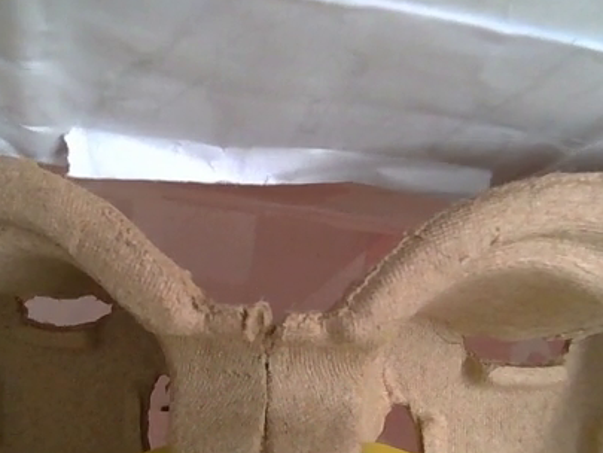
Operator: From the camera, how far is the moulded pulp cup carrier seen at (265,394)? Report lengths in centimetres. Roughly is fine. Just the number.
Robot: 7
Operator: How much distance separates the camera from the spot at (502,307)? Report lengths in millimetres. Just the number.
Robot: 93
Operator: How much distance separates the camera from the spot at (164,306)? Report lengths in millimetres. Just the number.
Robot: 71
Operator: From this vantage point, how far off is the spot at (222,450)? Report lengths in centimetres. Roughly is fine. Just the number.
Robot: 7
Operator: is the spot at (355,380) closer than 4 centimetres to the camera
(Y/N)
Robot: N
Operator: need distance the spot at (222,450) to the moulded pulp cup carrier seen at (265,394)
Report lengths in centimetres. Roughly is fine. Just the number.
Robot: 1
